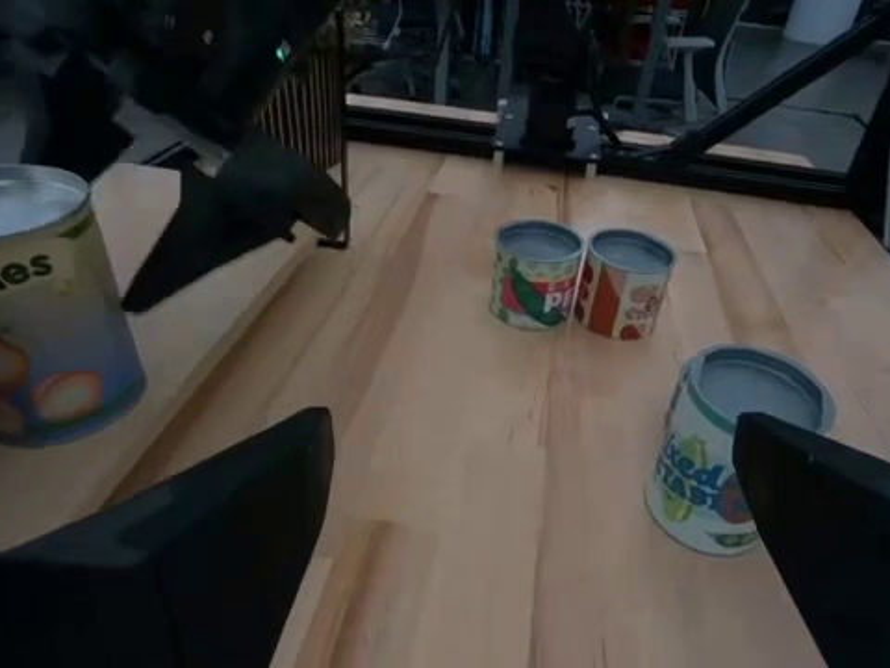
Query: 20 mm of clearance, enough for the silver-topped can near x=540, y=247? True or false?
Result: False.
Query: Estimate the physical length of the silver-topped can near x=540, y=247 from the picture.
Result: About 81 mm.
